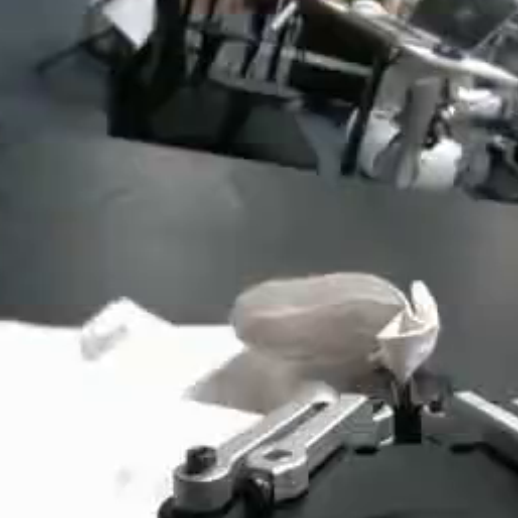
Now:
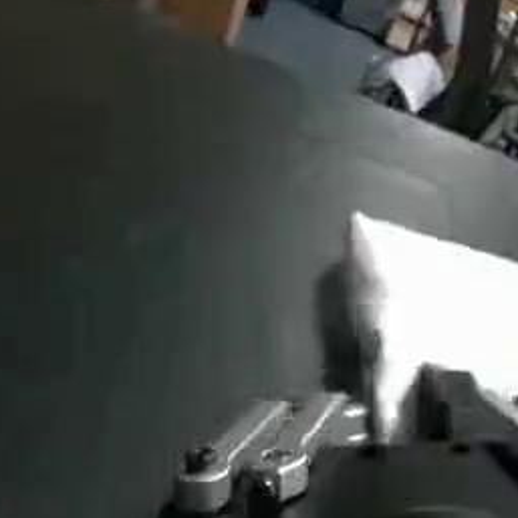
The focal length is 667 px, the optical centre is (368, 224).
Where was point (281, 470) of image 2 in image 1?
moved
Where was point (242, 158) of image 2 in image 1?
out of view
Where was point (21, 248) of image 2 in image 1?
out of view
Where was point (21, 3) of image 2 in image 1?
out of view
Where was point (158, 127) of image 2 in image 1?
out of view
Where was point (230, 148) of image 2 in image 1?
out of view
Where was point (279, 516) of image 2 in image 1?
on the gripper
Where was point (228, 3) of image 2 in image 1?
out of view
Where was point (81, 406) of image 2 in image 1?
out of view
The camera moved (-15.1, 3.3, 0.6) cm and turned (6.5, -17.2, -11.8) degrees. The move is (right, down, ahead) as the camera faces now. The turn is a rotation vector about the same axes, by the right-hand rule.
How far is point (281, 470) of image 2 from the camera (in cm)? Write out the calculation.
Same point in image 1: it moved, so can't triangulate
Estimated depth ≈ 12.2 cm
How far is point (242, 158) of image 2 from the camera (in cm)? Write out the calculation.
Same point in image 1: out of view, so can't triangulate
Estimated depth ≈ 37.2 cm
